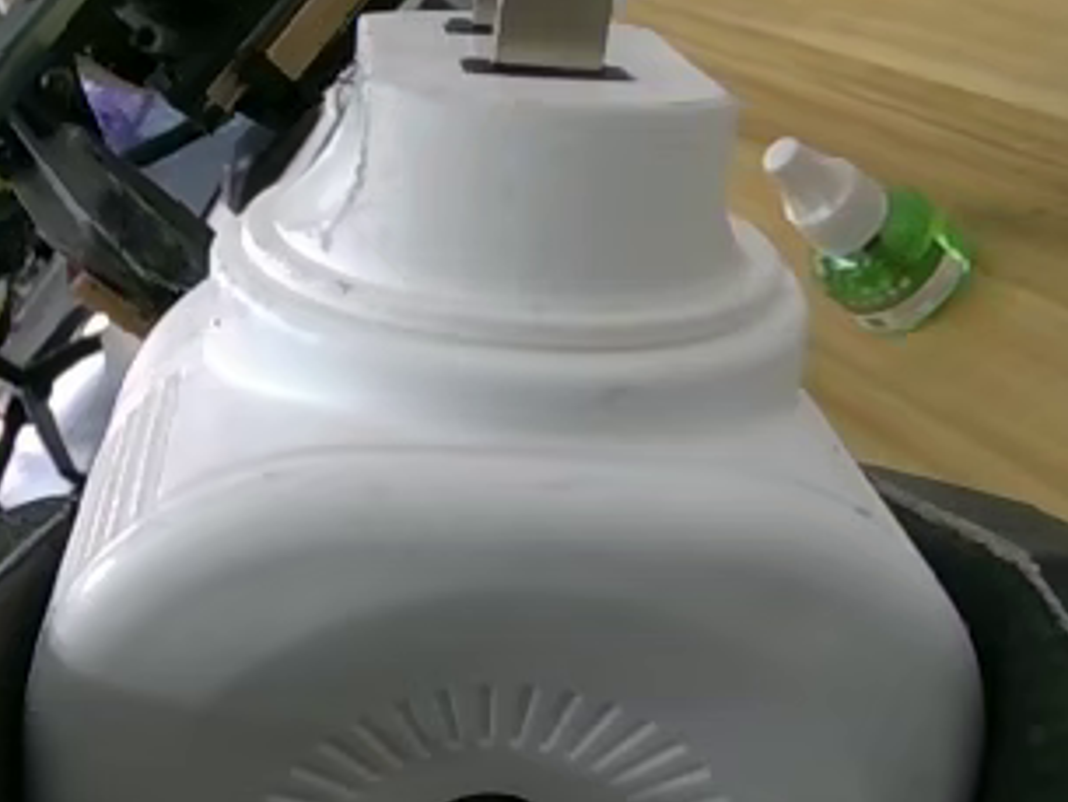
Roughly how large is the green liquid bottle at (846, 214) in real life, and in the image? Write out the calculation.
Actual size ≈ 7.5 cm
Opposite edges: (777, 145), (940, 308)
Size in pixels = sqrt((940 - 777)^2 + (308 - 145)^2) = 231 px
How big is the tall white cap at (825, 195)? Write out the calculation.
Actual size ≈ 4.3 cm
Opposite edges: (773, 143), (870, 240)
Size in pixels = sqrt((870 - 773)^2 + (240 - 143)^2) = 137 px
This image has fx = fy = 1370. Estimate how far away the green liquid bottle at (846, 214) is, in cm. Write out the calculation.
Distance = focal length * actual size / size in pixels = 1370 * 7.5 / 231 = 44.5 cm
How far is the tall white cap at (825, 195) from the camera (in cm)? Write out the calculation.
Distance = focal length * actual size / size in pixels = 1370 * 4.3 / 137 = 43.0 cm
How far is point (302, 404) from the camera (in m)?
0.08
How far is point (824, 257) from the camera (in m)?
0.45
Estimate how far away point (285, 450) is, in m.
0.07
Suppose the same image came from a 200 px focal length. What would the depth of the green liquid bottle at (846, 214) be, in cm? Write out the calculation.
Distance = focal length * actual size / size in pixels = 200 * 7.5 / 231 = 6.5 cm
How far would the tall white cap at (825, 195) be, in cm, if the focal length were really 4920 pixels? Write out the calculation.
Distance = focal length * actual size / size in pixels = 4920 * 4.3 / 137 = 154.4 cm
